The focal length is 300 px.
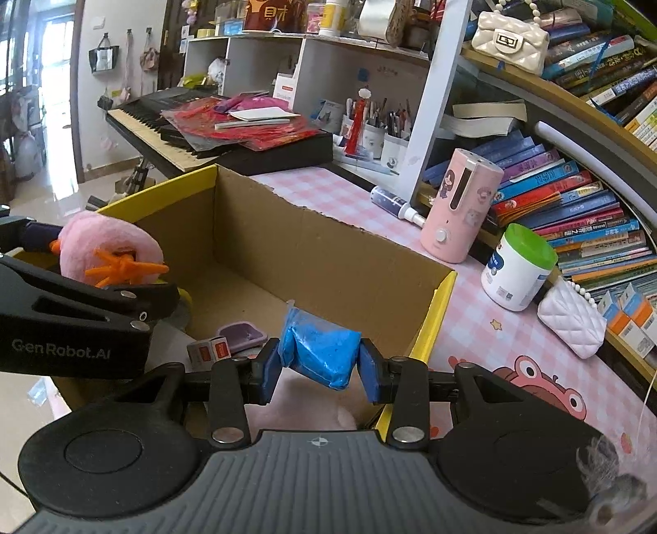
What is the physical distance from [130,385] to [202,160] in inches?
21.35

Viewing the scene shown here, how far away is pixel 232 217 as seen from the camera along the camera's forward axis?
29.2cm

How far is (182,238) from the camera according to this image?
27.9cm

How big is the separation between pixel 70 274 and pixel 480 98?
0.649 m

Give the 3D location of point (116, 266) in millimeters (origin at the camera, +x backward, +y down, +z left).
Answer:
(-125, -3, 97)

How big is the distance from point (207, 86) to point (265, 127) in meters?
0.743

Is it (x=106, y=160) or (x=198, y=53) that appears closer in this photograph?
(x=198, y=53)

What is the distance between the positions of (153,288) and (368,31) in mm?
534

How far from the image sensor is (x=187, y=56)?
3.379ft

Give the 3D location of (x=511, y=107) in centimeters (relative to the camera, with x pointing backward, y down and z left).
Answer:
(-39.7, -28.7, -33.7)

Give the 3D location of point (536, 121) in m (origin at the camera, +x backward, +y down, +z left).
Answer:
(-0.406, -0.279, -0.403)

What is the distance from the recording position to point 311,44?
64.2 cm

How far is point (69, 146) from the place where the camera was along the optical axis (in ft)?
5.450

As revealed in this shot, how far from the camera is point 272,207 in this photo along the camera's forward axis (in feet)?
0.865

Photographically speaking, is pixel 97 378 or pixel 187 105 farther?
pixel 187 105

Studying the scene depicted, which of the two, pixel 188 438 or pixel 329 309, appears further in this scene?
pixel 329 309

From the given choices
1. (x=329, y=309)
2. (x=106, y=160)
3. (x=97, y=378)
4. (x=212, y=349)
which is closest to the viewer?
(x=97, y=378)

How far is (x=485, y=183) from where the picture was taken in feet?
1.195

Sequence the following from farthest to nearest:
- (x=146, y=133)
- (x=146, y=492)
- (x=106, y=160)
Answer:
(x=106, y=160)
(x=146, y=133)
(x=146, y=492)

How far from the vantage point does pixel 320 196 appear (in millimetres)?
537

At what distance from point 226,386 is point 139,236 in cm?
11.2

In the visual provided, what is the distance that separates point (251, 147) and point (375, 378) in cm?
53.3

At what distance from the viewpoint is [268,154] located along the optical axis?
1.832 ft
